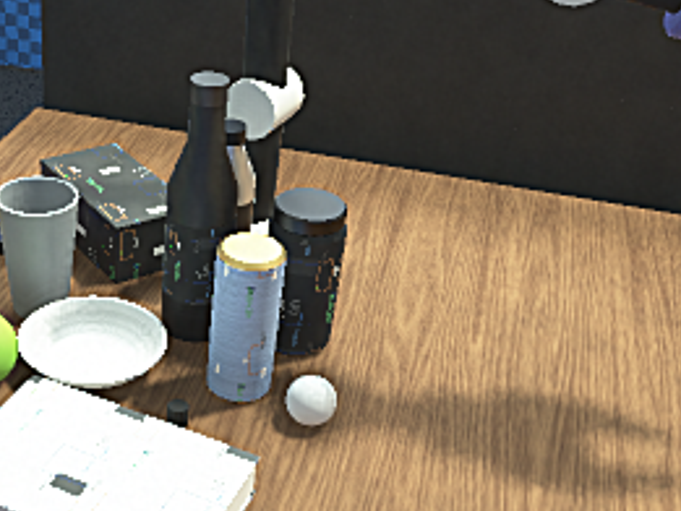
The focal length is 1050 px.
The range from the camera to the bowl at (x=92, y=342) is 889 mm.
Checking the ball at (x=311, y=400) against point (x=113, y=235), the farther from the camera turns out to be point (x=113, y=235).
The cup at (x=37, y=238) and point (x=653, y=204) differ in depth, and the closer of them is the cup at (x=37, y=238).
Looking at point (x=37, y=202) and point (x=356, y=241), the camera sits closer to point (x=37, y=202).
